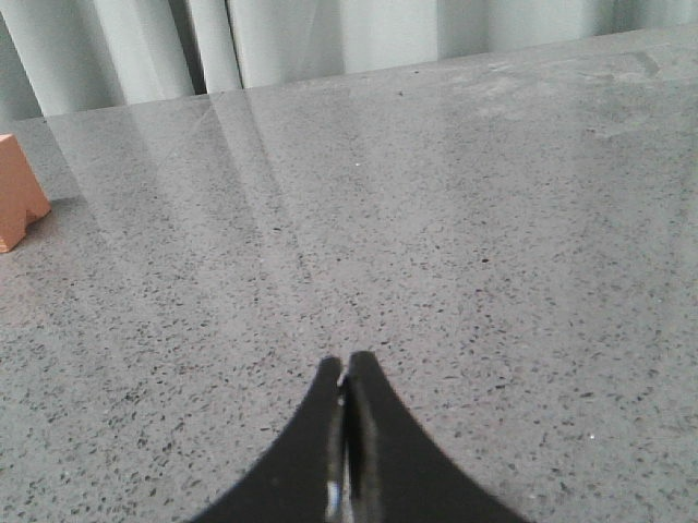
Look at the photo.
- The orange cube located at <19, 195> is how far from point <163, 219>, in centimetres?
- Around 10.2 centimetres.
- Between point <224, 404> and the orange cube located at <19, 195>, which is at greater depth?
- It would be the orange cube located at <19, 195>.
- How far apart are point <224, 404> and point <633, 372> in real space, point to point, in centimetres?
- Approximately 14.9 centimetres.
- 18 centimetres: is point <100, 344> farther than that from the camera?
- yes
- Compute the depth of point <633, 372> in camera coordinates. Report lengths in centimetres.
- That's 18.9 centimetres.
